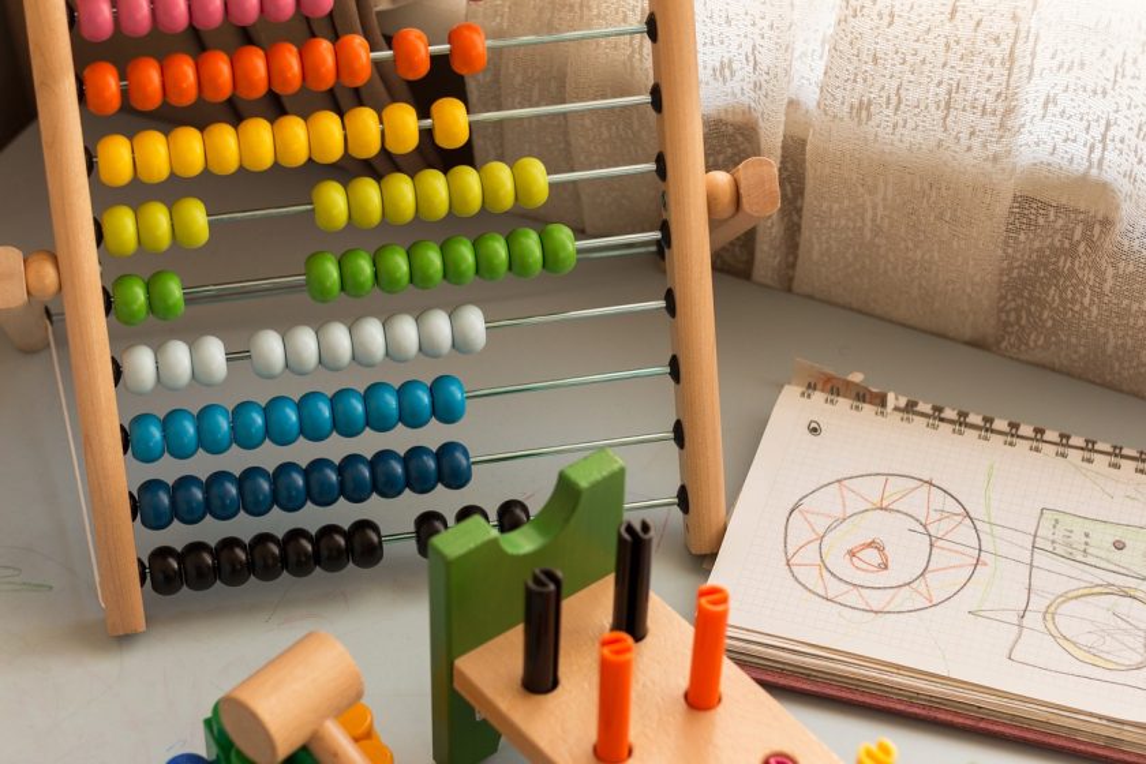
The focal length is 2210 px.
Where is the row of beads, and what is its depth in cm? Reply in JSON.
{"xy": [295, 419], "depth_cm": 99.4}
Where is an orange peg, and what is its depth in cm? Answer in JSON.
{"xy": [708, 647], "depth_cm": 85.3}
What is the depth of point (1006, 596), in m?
0.991
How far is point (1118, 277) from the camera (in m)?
1.080
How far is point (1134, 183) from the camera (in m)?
1.045
